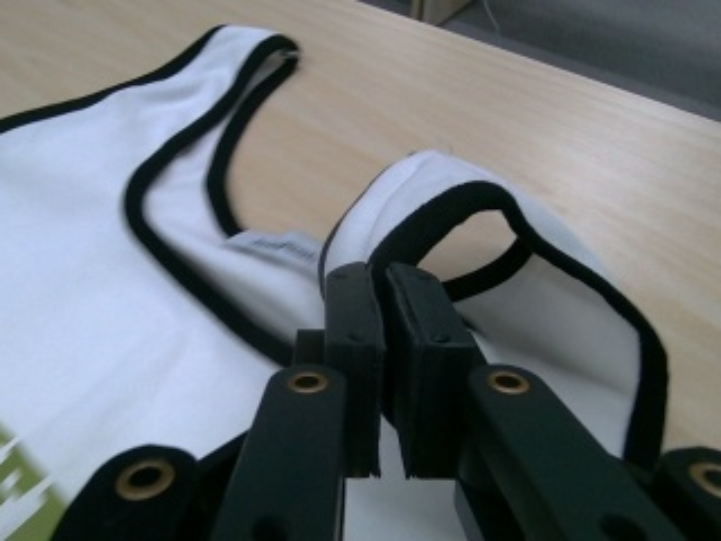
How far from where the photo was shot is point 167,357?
0.166 metres

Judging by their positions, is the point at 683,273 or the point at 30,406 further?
the point at 683,273

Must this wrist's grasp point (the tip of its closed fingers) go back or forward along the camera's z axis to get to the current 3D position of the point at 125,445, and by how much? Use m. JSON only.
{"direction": "forward", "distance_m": 0.032}

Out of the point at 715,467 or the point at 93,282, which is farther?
the point at 93,282

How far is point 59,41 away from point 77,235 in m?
0.176

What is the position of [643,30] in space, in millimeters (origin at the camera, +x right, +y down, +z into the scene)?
(917, -782, 1642)

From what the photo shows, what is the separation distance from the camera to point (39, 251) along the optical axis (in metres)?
0.187

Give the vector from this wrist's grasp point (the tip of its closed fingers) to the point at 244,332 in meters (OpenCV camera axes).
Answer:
(-0.043, 0.015, 0.058)

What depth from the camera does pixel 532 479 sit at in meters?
0.054

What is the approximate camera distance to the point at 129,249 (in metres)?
0.193

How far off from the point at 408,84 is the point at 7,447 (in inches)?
9.32

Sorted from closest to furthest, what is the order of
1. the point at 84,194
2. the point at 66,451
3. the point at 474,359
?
the point at 474,359 < the point at 66,451 < the point at 84,194

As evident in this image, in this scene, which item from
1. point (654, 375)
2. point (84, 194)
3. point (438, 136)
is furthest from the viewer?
point (438, 136)

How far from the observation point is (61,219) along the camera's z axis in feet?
0.659

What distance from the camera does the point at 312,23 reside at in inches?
11.97

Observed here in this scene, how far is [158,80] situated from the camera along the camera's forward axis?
0.266 meters

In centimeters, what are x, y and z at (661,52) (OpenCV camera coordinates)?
(93.0, -67.5, 156.8)

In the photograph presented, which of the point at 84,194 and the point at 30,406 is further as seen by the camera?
the point at 84,194

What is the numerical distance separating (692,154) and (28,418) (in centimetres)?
28.7

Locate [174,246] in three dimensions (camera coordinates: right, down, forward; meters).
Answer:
(-0.075, -0.010, 0.194)

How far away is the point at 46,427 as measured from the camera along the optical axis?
0.145 metres

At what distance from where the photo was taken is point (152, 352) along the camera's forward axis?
16.6 centimetres

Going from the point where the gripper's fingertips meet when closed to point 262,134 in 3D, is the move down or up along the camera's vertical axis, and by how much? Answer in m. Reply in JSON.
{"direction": "up", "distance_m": 0.074}

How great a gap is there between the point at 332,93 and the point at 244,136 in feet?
0.180

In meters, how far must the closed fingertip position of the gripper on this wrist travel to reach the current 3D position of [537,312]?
0.087

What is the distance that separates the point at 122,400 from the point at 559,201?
7.31 inches

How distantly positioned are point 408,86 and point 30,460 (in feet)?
0.766
